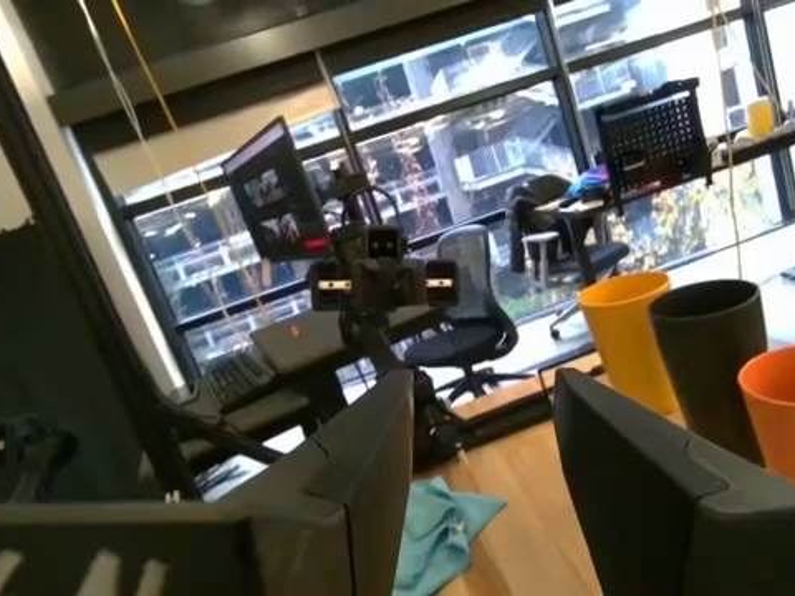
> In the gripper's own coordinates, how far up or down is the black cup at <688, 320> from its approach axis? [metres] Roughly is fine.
down 0.09 metres
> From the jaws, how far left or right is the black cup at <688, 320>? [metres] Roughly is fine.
right 0.16 metres
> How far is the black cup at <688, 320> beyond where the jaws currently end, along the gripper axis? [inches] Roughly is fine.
about 10 inches
